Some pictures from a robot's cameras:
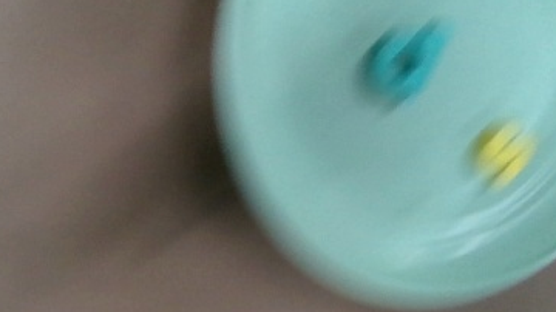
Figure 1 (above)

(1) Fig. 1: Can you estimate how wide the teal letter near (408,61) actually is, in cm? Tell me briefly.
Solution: About 2.5 cm, judging by the image.
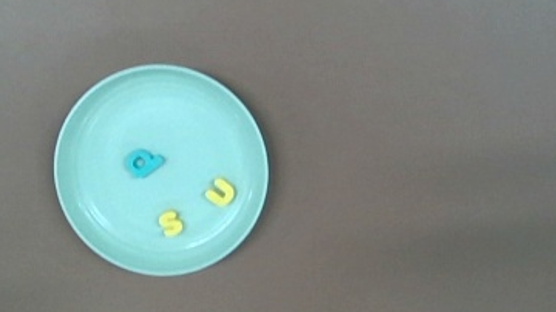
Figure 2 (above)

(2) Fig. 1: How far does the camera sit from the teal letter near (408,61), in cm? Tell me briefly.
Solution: Estimated at 23.1 cm.
